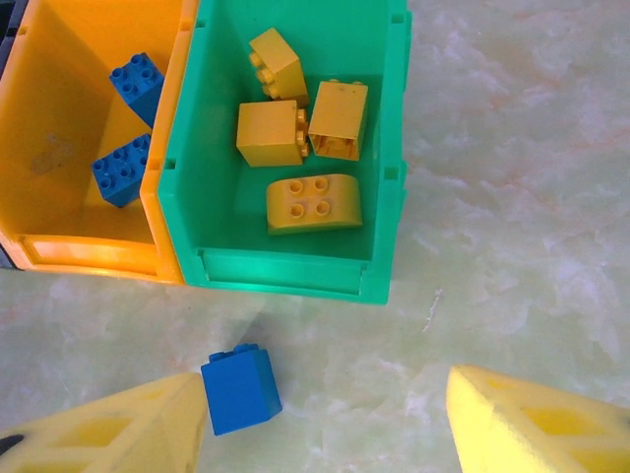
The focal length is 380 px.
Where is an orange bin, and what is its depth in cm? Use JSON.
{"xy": [64, 115], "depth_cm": 26.7}
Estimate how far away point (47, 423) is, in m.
0.068
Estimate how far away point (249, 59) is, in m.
0.263
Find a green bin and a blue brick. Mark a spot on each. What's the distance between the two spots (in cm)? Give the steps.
Green bin: at (345, 39), depth ≈ 24.7 cm
Blue brick: at (241, 391), depth ≈ 21.0 cm
Difference in the image plane ≈ 22.1 cm
Depth difference = 24.7 - 21.0 = 3.7 cm
Total distance = √(difference in the image plane² + depth difference²) = √(22.1² + 3.7²) = 22.4 cm
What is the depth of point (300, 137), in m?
0.245
